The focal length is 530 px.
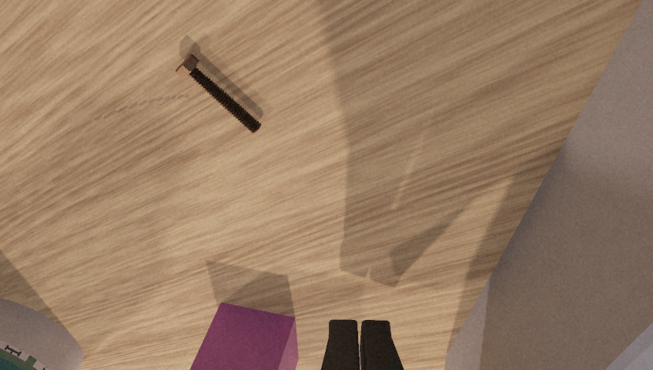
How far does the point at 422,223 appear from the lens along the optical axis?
4.98 inches

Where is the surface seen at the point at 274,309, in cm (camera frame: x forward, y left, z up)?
(16.7, 1.6, -3.9)

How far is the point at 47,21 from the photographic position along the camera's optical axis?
11.3 centimetres

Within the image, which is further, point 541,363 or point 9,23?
point 9,23

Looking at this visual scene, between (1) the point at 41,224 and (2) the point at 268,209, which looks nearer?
(2) the point at 268,209

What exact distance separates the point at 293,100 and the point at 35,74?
2.46 inches

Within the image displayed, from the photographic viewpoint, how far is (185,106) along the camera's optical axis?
120 millimetres

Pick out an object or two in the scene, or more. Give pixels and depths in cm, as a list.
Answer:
- cube (248, 341): 16.1 cm
- bolt (217, 92): 11.1 cm

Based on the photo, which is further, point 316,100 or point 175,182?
point 175,182

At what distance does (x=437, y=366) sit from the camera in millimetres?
166

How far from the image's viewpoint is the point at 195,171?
0.133m

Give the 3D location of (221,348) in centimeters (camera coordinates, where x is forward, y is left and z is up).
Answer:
(15.9, 3.1, -4.9)

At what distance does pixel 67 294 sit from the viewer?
19.2 centimetres

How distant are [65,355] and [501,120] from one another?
0.631 feet

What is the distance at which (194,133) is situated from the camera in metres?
0.125

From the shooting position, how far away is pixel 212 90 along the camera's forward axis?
0.364ft

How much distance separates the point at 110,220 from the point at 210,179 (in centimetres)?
4.2
